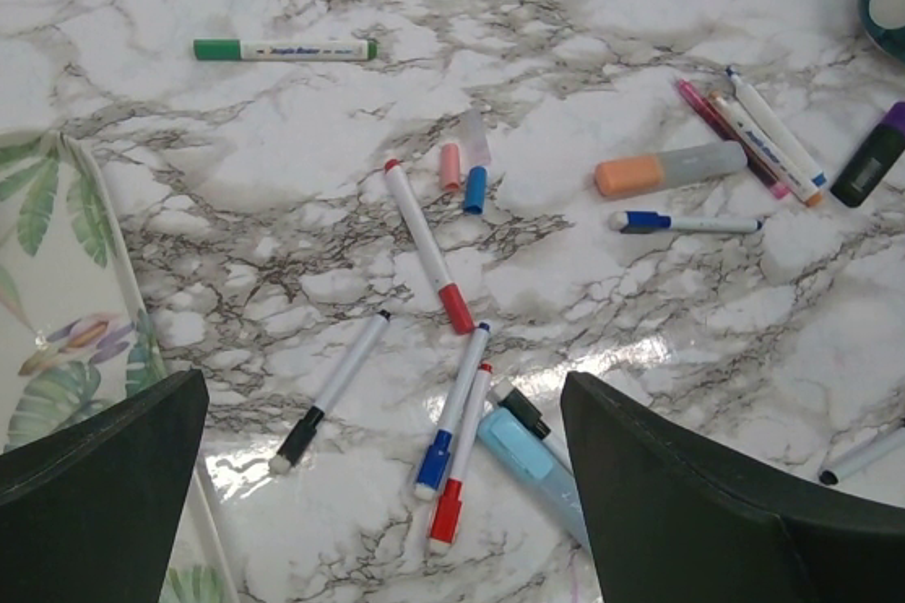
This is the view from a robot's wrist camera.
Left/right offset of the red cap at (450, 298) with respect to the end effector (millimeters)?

Should be 31 mm to the right.

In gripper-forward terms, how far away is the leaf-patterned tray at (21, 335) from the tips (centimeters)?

I'd say 13.2 cm.

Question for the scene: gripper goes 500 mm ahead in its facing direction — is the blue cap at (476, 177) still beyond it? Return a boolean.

False

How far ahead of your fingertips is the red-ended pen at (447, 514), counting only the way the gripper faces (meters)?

Roughly 0.055 m ahead of the tips.

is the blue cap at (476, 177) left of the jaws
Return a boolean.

False

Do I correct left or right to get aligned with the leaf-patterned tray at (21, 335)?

Looks like left.

